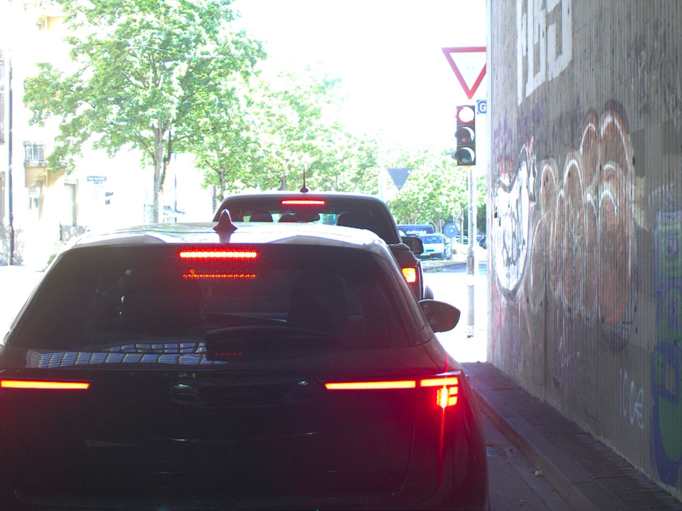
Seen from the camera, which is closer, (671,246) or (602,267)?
(671,246)

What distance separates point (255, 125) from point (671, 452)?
174 feet

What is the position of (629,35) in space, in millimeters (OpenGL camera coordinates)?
(1787, 1358, -9027)

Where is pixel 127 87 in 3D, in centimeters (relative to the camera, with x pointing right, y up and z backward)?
(-879, 689, -6007)

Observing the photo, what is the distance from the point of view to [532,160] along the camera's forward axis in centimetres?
1353

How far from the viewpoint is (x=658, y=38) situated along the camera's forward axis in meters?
8.25

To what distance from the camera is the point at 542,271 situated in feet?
41.7

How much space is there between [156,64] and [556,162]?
1817 inches

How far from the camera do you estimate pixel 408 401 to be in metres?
4.43

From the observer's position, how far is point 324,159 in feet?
257

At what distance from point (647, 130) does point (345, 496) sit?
498 centimetres

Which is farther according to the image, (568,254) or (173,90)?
(173,90)

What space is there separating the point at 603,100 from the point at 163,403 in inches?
248

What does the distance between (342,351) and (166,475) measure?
2.13ft

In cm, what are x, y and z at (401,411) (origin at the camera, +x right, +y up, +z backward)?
(18, -46, -427)

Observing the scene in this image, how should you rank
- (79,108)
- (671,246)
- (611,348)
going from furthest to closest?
(79,108), (611,348), (671,246)

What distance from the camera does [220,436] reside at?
14.2 feet

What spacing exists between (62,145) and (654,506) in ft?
193

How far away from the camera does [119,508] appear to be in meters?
4.32

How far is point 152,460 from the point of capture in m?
4.29

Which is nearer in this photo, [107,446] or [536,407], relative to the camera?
[107,446]

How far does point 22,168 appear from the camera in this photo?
199 ft

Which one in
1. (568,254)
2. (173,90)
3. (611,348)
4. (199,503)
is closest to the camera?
(199,503)
